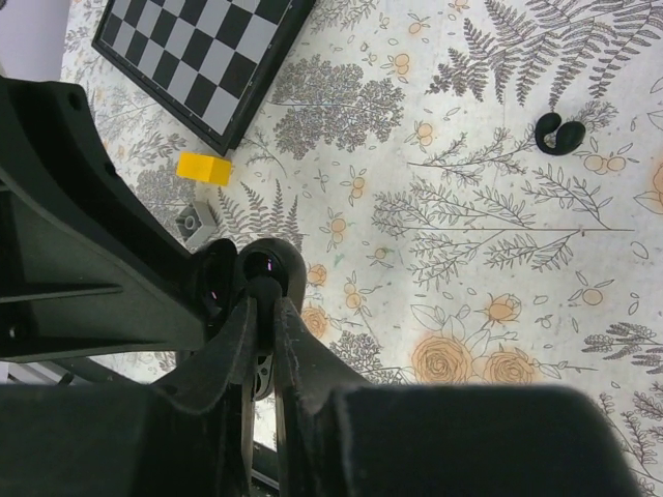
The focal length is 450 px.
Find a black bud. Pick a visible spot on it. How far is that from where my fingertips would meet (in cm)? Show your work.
Where the fingertips would meet: at (265, 308), depth ≈ 14.9 cm
Black bud: at (558, 134), depth ≈ 26.0 cm
Forward = object depth − fingertip depth = 26.0 − 14.9 = 11.1 cm
Right of the fingertips ≈ 17.1 cm
Down from the fingertips ≈ -8.8 cm
Total distance = √(forward² + right² + down²) = √(11.1² + 17.1² + (-8.8)²) = 22.2 cm
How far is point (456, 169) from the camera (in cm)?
30.4
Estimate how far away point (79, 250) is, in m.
0.16
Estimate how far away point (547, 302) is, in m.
0.27
